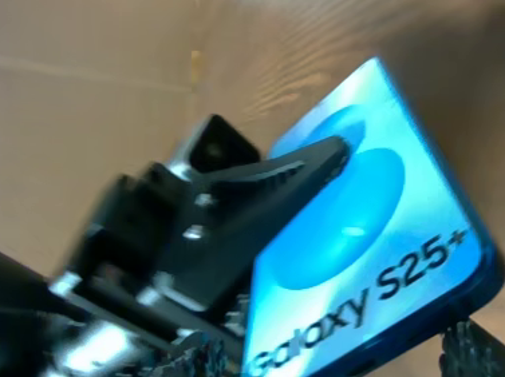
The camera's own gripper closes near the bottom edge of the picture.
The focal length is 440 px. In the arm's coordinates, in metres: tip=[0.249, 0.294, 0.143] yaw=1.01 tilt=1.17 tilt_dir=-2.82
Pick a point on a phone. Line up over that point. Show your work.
Phone: pixel (381, 266)
Going straight down, the gripper lands at: (360, 359)
Error right in the image ≈ -0.004 m
Error up in the image ≈ 0.022 m
Image right, in the arm's axes = (cos(yaw), sin(yaw)) = (cos(1.01), sin(1.01)) = (0.532, 0.847)
Image up, in the arm's axes = (-sin(yaw), cos(yaw)) = (-0.847, 0.532)
Move = error right × image right + error up × image up = -0.004 × (0.532, 0.847) + 0.022 × (-0.847, 0.532) = (-0.021, 0.008) m
Target = tip + move = (0.249, 0.294) + (-0.021, 0.008) = (0.228, 0.302) m
Distance to move = √((-0.021)² + 0.008²) = 0.022 m
Lined up already (within 0.02 m)? 0.022 ≥ 0.02, so no
